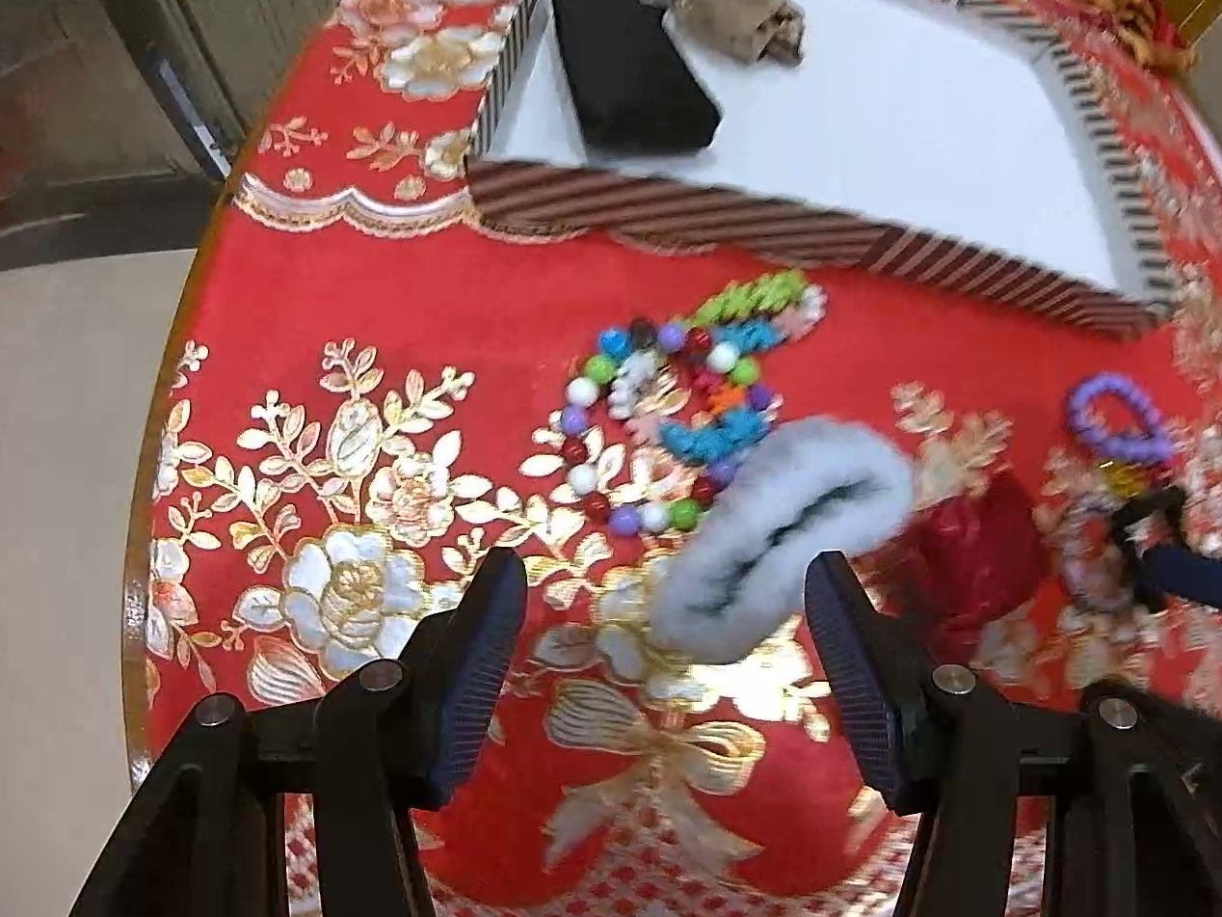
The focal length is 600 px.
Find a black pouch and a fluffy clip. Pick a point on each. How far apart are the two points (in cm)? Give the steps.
Black pouch: at (635, 72), depth ≈ 19.5 cm
Fluffy clip: at (783, 530), depth ≈ 15.1 cm
Difference across the image ≈ 16.4 cm
Depth difference = 19.5 - 15.1 = 4.4 cm
Distance = √(difference across the image² + depth difference²) = √(16.4² + 4.4²) = 17.0 cm
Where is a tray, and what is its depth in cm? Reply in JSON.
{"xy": [826, 241], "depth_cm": 20.4}
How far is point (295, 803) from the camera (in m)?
0.140
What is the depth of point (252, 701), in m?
0.147
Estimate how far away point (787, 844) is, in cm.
16.1
